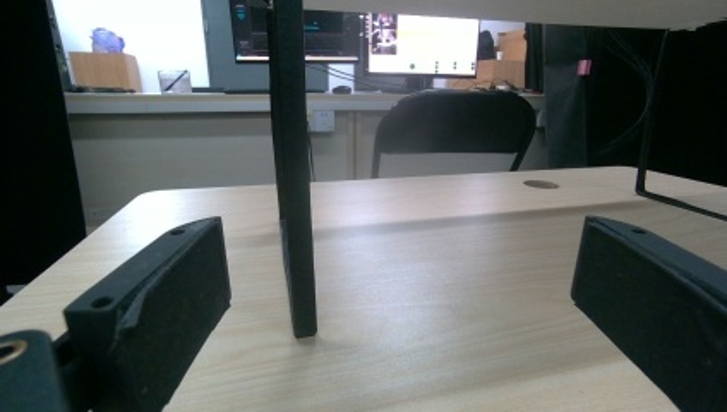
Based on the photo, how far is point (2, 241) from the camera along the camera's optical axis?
105.1 centimetres

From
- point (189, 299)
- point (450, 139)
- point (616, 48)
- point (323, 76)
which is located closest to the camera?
point (189, 299)

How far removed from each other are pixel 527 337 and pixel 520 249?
12.8cm

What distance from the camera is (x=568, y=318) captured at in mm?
229

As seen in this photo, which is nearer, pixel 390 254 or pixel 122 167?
pixel 390 254

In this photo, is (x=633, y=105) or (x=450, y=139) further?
(x=633, y=105)

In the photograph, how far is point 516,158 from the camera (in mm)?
1093

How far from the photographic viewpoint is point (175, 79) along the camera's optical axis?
4.882ft

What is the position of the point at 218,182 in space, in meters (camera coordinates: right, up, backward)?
(-0.591, 0.095, -1.505)

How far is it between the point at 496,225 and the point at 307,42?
1.633m

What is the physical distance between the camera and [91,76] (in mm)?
3593

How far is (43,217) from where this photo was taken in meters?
1.082

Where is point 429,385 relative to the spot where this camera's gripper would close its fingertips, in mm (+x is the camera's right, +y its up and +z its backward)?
(22, -79, -65)

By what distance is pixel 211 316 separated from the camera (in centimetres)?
8.4

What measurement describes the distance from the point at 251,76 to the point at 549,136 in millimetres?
3424

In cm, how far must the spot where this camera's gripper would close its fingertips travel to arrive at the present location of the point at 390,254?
20.6

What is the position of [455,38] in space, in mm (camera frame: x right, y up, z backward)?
(448, 827, -1830)

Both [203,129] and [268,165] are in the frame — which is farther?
[268,165]

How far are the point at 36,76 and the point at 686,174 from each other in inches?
79.84

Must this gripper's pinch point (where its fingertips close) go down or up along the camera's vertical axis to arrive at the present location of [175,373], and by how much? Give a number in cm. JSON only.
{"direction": "down", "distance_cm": 2.4}

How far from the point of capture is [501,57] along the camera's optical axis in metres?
2.138

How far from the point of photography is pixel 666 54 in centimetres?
45.2

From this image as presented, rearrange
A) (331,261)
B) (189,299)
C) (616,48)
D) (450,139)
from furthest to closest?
(616,48)
(450,139)
(331,261)
(189,299)

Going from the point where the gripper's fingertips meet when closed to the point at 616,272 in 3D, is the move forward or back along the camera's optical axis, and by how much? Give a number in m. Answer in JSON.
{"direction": "back", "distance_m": 0.034}

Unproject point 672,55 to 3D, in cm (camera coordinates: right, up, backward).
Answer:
(106.7, 52.0, -127.6)

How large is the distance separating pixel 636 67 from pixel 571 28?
28.1 cm

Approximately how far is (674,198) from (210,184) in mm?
1449
